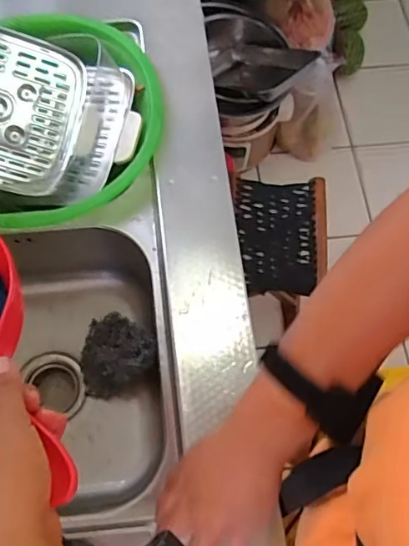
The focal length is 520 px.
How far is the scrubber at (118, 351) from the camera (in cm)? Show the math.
Opposite edges: (115, 311), (115, 399)
Physical span: about 12.5 cm
Span in pixels = 399 - 311 = 88 px
Distance = focal length * physical span / span in pixels = 520 * 12.5 / 88 = 73.9 cm
